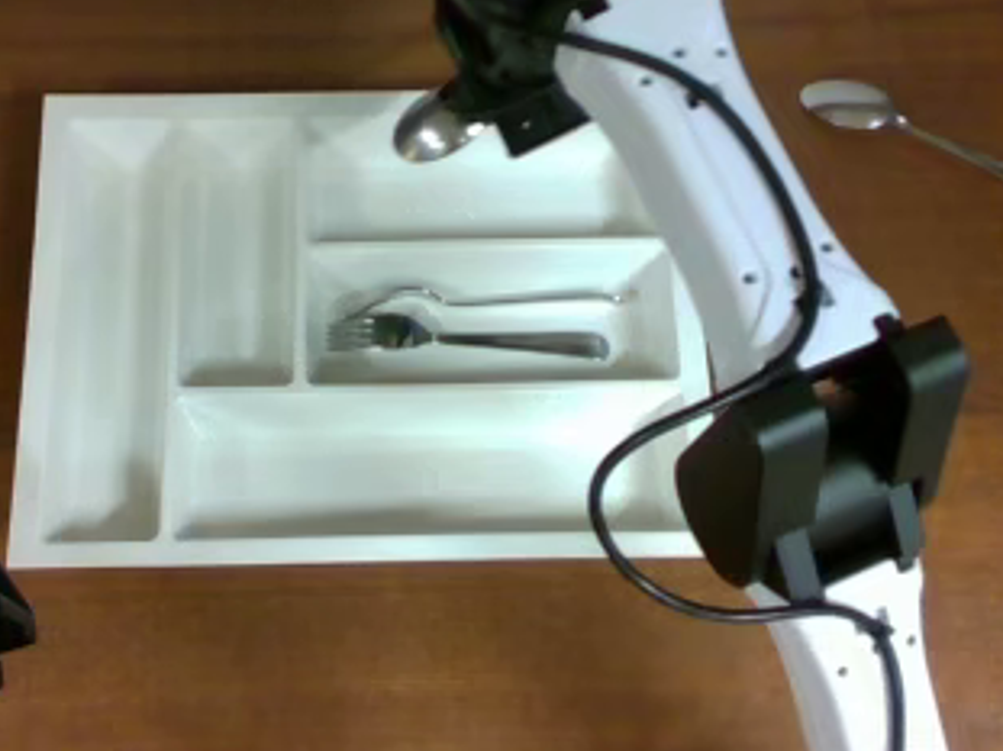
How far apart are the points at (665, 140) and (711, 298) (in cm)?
6.7
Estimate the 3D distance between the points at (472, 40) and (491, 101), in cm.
3.5
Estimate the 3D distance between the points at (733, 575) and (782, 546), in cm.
3.4
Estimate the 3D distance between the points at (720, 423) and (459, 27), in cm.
31.4
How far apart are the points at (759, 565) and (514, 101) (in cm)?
30.8
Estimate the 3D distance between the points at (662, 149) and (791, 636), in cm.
21.8
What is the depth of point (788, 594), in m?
0.614
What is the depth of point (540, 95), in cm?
79.3
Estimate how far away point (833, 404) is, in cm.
62.9
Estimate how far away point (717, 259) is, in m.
0.583
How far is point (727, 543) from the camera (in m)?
0.626
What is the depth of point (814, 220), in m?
0.583
